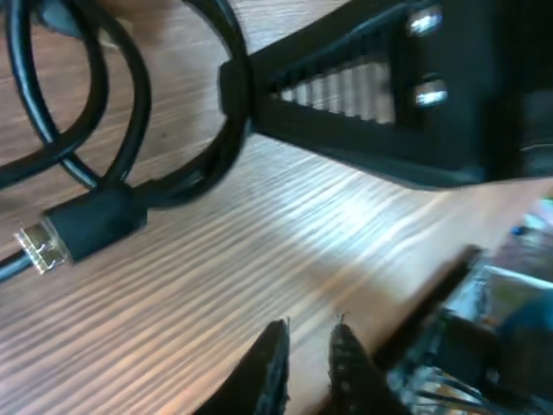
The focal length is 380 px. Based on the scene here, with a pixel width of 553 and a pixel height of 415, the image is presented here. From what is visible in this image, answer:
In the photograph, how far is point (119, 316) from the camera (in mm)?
201

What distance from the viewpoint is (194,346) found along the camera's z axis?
0.767ft

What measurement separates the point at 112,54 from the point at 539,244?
245.2 centimetres

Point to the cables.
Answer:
[118,137]

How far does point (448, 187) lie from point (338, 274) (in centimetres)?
22.3

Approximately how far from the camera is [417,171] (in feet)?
0.302

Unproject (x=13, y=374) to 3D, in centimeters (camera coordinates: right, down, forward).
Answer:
(-11.7, 7.4, 17.8)

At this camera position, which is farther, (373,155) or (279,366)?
(373,155)

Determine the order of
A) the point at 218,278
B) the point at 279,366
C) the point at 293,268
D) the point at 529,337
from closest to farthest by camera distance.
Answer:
the point at 279,366 → the point at 218,278 → the point at 293,268 → the point at 529,337

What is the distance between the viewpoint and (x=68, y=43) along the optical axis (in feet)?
0.532

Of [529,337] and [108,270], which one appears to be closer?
[108,270]

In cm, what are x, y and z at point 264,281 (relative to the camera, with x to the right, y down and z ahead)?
(-0.7, 5.1, 25.7)

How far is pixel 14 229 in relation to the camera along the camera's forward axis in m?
0.166

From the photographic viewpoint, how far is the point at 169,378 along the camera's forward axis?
228mm

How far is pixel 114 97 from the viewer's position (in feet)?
0.582

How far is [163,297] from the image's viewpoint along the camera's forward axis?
0.703 feet

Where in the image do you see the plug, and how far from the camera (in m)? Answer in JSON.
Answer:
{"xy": [90, 225], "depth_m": 0.111}

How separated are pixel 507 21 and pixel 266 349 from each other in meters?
0.093

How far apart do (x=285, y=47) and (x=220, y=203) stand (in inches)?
5.06
